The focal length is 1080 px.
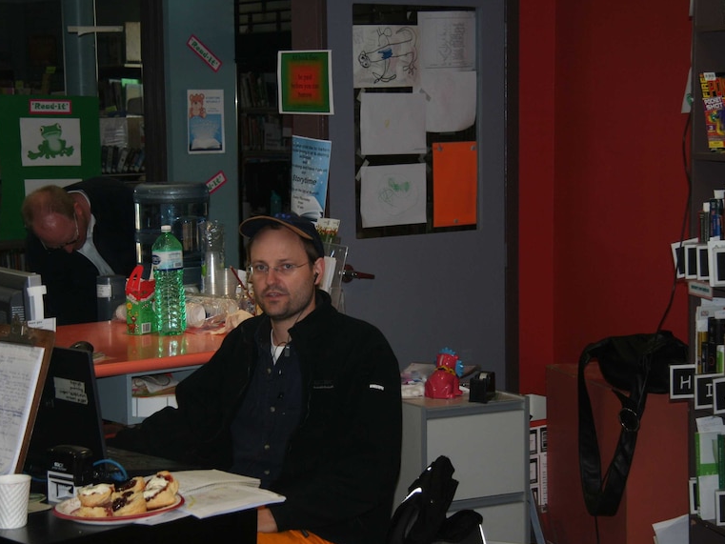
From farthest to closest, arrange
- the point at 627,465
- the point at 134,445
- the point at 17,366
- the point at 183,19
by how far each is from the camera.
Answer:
the point at 183,19
the point at 627,465
the point at 134,445
the point at 17,366

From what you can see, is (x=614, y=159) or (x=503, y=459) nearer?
(x=503, y=459)

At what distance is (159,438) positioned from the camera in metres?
2.84

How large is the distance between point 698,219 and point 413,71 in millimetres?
1554

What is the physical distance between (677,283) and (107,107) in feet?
14.1

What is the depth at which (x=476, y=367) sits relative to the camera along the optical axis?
13.5 ft

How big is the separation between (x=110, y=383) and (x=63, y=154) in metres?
3.35

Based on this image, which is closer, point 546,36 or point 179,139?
point 546,36

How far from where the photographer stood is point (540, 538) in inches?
152

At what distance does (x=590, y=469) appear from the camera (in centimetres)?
391

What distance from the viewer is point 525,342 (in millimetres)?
4997

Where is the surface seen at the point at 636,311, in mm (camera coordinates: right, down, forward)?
(1121, 160, 4433)

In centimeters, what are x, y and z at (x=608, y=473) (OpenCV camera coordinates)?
(86, 71, 381)

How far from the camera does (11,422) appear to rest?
2.25 metres

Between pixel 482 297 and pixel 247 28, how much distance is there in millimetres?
4304

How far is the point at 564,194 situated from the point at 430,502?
2614 mm

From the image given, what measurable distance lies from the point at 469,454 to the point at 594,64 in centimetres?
184

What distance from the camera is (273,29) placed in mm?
8256

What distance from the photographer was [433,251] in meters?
4.74

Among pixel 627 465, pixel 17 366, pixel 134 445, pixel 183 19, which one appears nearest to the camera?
pixel 17 366

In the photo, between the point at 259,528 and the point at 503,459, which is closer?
the point at 259,528

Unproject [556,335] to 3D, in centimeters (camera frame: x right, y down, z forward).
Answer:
(89, 29, 496)

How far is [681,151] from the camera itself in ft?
13.7
